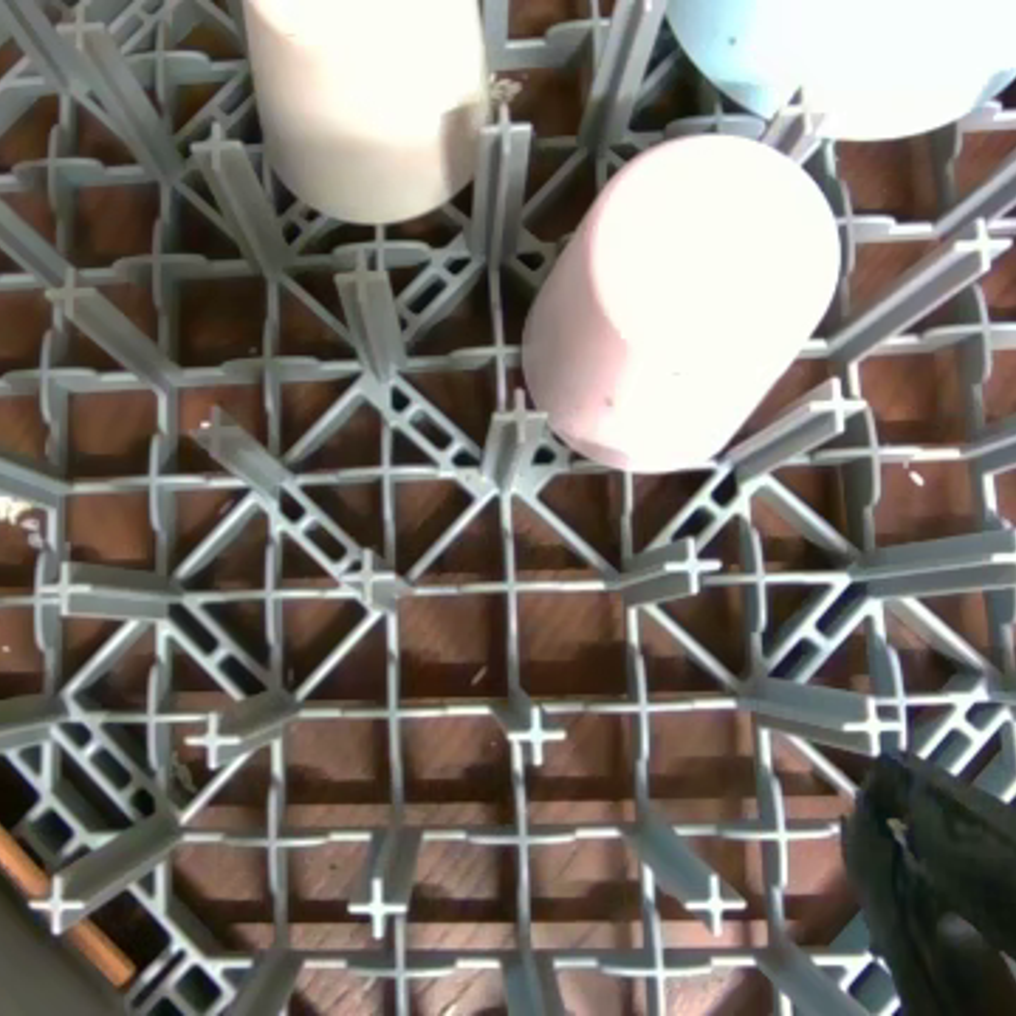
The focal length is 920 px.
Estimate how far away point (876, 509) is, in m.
0.292
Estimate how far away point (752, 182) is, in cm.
20.0
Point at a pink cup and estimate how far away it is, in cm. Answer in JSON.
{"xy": [678, 297], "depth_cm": 20.3}
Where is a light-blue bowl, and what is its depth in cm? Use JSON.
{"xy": [859, 57], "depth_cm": 24.5}
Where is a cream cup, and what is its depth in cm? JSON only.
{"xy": [371, 103], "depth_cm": 24.4}
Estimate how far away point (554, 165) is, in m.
0.310
